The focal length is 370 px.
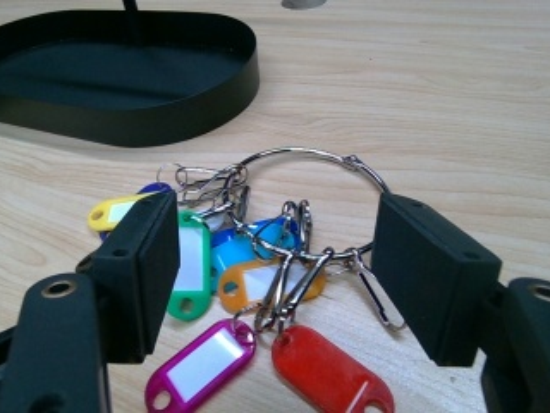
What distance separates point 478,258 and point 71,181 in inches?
9.03

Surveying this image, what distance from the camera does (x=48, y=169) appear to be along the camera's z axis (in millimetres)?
238

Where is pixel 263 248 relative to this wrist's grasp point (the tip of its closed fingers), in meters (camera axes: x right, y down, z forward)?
(-0.005, 0.012, 0.054)

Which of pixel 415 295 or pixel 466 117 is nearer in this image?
pixel 415 295

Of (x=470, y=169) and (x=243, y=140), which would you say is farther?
(x=243, y=140)

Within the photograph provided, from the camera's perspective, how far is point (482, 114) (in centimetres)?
25.0

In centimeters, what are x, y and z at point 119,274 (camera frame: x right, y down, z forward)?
(-2.9, 1.3, 6.9)

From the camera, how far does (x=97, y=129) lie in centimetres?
24.5

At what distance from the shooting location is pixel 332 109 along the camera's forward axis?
266 mm

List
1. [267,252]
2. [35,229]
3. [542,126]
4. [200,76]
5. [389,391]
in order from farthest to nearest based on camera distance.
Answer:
1. [200,76]
2. [542,126]
3. [35,229]
4. [267,252]
5. [389,391]

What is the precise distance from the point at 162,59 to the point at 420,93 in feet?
0.733

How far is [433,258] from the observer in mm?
80

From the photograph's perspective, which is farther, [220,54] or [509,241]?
[220,54]

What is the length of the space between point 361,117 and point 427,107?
0.045 m

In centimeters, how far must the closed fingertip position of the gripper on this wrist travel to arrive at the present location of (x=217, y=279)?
6.6

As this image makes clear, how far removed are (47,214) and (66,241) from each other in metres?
0.029

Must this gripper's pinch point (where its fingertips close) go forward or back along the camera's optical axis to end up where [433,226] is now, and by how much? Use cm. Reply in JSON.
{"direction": "back", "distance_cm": 2.7}

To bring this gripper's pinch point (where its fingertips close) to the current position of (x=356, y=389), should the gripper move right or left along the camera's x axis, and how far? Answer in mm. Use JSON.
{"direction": "right", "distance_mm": 29}

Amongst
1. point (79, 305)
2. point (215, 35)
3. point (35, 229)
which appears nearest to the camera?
point (79, 305)

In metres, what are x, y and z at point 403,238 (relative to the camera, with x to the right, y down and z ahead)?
(0.030, 0.007, 0.091)

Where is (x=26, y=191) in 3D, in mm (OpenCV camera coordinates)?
(-157, -9, 224)

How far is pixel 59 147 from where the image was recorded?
0.836 feet

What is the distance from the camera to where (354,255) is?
16.5 centimetres

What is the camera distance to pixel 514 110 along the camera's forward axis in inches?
9.87

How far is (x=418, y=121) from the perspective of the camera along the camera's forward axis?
249mm

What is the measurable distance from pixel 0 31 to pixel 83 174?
9.97 inches

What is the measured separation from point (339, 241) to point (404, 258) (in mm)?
95
